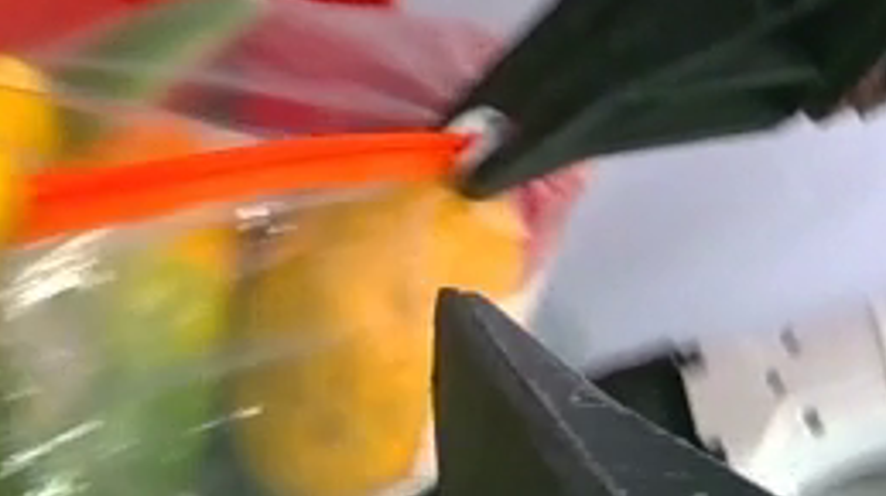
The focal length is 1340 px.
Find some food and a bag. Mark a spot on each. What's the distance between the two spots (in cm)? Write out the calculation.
Food: pixel (336, 309), depth ≈ 28.7 cm
Bag: pixel (200, 230), depth ≈ 27.8 cm
Difference in the image plane ≈ 3.4 cm
Depth difference = 28.7 − 27.8 = 0.9 cm
Total distance = √(difference in the image plane² + depth difference²) = √(3.4² + 0.9²) = 3.5 cm
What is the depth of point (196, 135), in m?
0.319
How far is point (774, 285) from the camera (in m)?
0.888
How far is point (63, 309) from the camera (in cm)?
27.3
